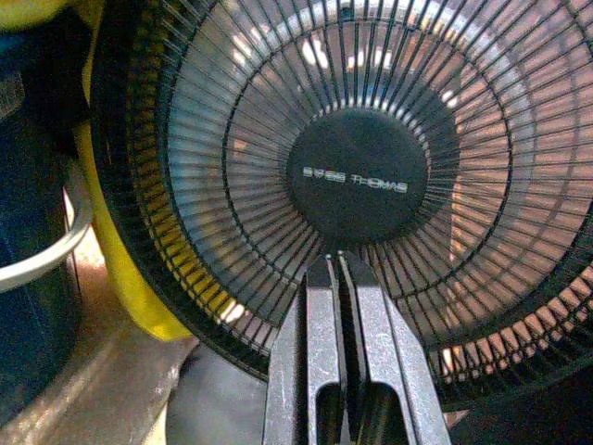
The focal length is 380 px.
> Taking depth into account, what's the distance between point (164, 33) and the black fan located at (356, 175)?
The distance is about 14.6 centimeters.
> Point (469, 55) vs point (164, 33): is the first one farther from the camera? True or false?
False.
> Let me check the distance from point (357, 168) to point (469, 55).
My estimate is 8.1 centimeters.
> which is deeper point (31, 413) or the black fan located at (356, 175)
Point (31, 413), it's more distant.
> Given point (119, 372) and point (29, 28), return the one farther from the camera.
It's point (119, 372).
